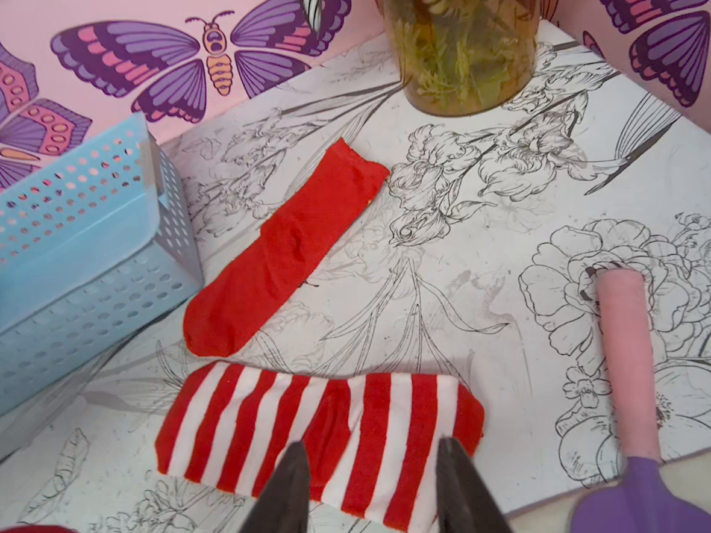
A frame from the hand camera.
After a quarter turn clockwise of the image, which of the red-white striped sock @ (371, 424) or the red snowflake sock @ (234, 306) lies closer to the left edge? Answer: The red-white striped sock
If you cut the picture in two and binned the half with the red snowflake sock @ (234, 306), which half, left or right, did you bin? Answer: Left
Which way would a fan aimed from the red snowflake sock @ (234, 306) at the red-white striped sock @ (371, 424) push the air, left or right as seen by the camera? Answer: Right
